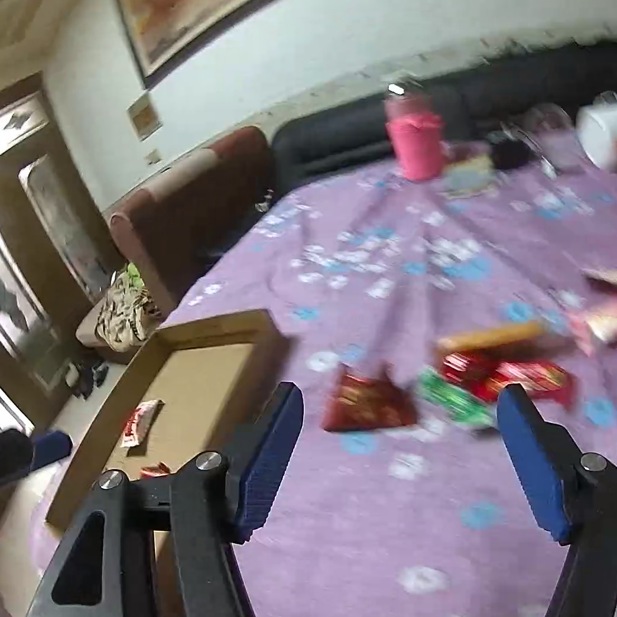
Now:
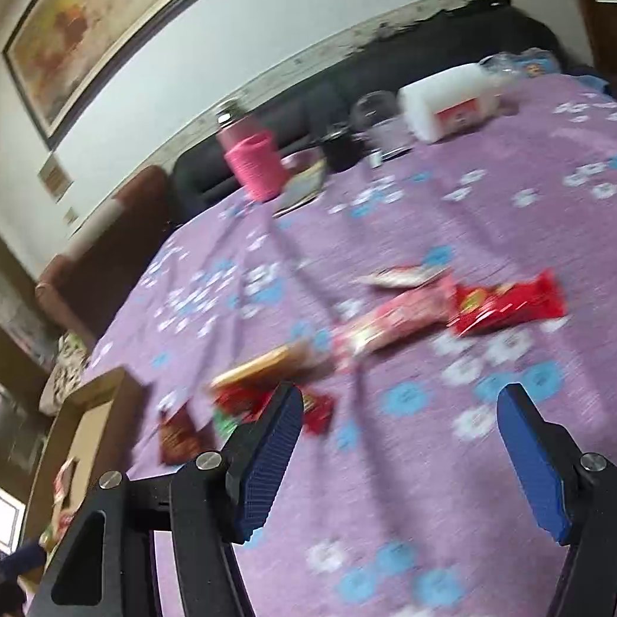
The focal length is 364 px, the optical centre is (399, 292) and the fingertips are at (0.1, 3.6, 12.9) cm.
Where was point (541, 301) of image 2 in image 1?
out of view
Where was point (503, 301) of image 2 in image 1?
out of view
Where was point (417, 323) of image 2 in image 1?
out of view
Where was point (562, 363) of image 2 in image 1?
out of view
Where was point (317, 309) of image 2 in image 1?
[538, 294]
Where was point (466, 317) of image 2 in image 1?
out of view
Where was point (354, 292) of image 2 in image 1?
[572, 285]
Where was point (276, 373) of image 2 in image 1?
[515, 346]
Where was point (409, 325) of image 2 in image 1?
out of view
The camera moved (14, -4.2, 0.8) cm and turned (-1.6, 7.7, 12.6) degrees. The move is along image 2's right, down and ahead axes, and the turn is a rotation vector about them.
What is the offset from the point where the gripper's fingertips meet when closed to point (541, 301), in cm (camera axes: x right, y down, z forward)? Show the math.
Same point in image 1: out of view, so can't triangulate
Estimated depth ≈ 20.3 cm
Right of the camera ≈ 8.4 cm
Down from the camera ≈ 0.5 cm
Offset = (right, down, depth) - fingertips = (8.4, 0.5, 20.3) - (0.1, 3.6, 12.9) = (8.3, -3.1, 7.4) cm
Between the fingers? no
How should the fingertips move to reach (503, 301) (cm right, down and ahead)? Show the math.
Same point in image 1: out of view, so can't triangulate
Estimated depth ≈ 21.0 cm
Right of the camera ≈ 6.2 cm
Down from the camera ≈ 0.5 cm
Offset = (right, down, depth) - fingertips = (6.2, 0.5, 21.0) - (0.1, 3.6, 12.9) = (6.1, -3.1, 8.1) cm
Between the fingers? no
